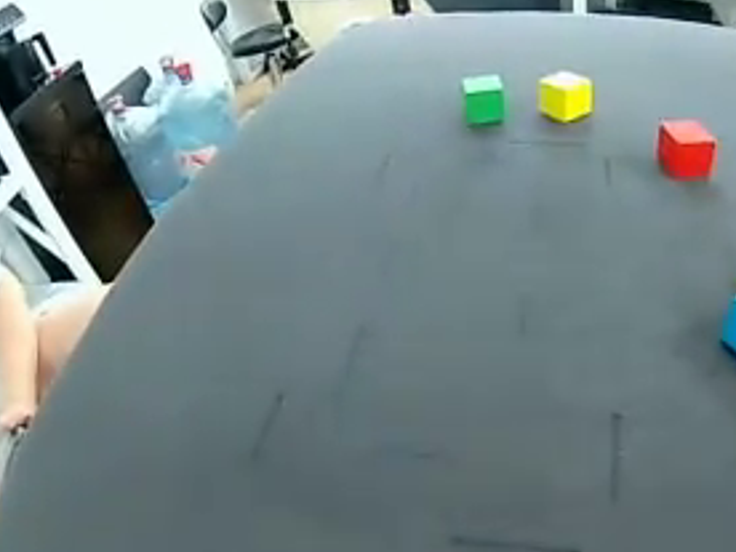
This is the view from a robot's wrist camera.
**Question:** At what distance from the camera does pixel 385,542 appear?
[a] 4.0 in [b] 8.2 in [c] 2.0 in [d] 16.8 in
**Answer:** b

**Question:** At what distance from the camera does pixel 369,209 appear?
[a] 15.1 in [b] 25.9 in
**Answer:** a

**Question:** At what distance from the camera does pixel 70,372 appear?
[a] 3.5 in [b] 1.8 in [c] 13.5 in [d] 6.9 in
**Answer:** c

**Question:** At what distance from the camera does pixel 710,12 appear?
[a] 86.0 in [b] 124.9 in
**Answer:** a

